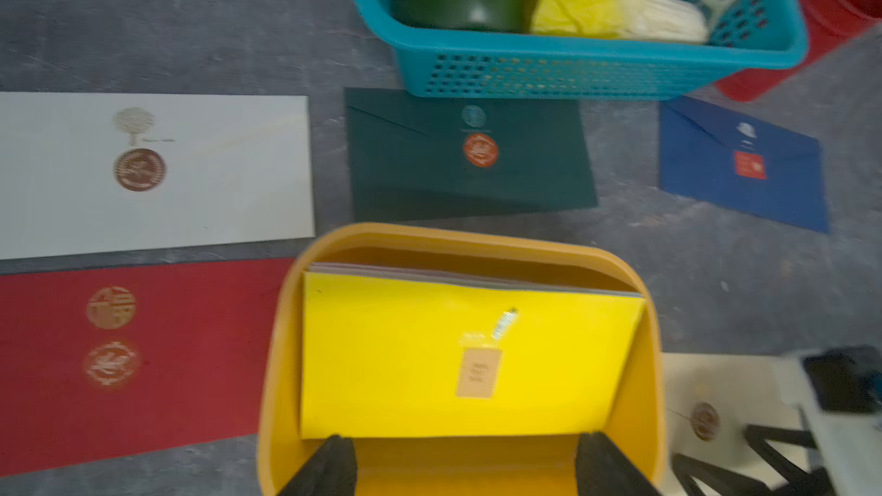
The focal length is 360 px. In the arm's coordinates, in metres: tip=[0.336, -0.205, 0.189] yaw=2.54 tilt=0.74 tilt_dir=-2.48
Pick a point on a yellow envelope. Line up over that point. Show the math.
Yellow envelope: pixel (398, 365)
Where the gripper would land: (406, 381)
Gap right in the image ≈ -0.006 m
Gap up in the image ≈ 0.008 m
Image right, in the arm's axes = (cos(yaw), sin(yaw)) = (cos(2.54), sin(2.54)) = (-0.824, 0.566)
Image up, in the arm's axes = (-sin(yaw), cos(yaw)) = (-0.566, -0.824)
Move = gap right × image right + gap up × image up = -0.006 × (-0.824, 0.566) + 0.008 × (-0.566, -0.824) = (0.000, -0.010) m
Target = tip + move = (0.336, -0.205) + (0.000, -0.010) = (0.336, -0.215) m
Distance to move = √(0.000² + (-0.010)²) = 0.010 m
Lined up before the move (within 0.02 m)? 0.010 < 0.02, so yes
